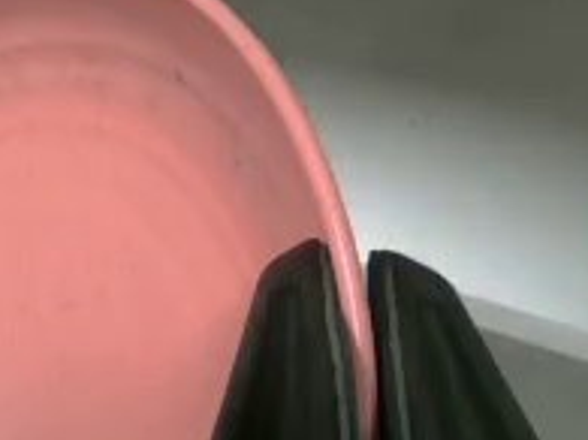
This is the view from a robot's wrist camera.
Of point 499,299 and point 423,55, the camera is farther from point 423,55.
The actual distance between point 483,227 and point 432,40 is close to 9.9 cm.
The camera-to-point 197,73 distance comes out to 14.8 cm.
